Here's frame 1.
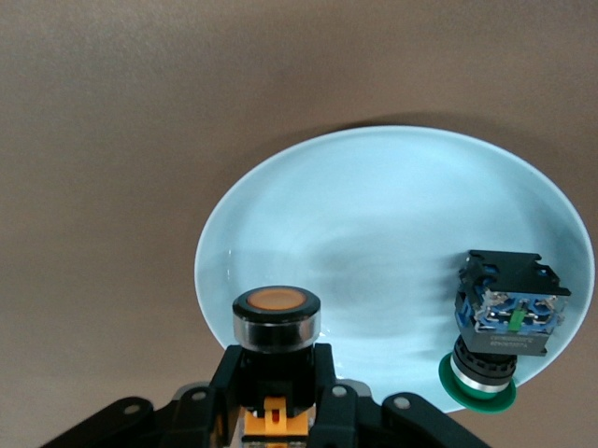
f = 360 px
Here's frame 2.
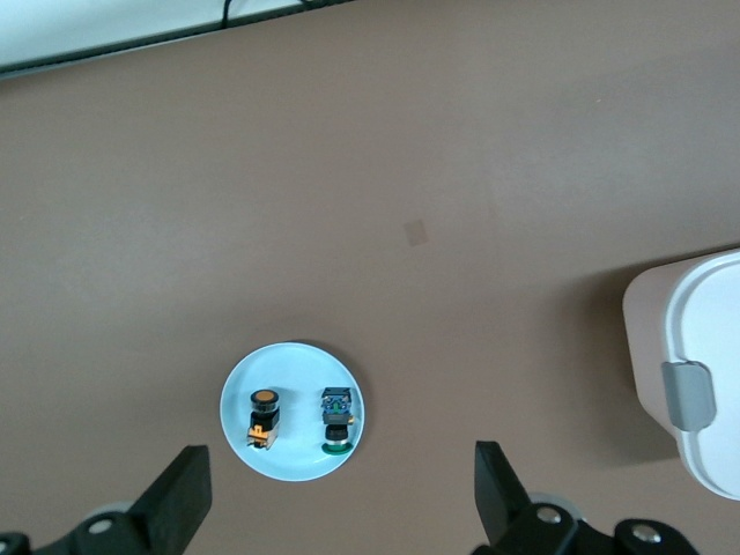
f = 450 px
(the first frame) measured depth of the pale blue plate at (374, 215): 165 mm.
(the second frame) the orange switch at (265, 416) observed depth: 551 mm.
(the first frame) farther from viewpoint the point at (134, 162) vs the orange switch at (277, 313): The point at (134, 162).
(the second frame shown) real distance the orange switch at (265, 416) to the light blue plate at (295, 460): 83 mm.
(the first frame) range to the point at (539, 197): 144 mm.
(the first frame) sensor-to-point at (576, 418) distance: 229 mm.
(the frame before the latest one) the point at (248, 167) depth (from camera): 164 mm.
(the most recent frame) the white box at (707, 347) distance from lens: 395 mm.
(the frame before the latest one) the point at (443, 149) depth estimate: 140 mm.
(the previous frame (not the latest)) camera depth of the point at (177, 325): 230 mm.
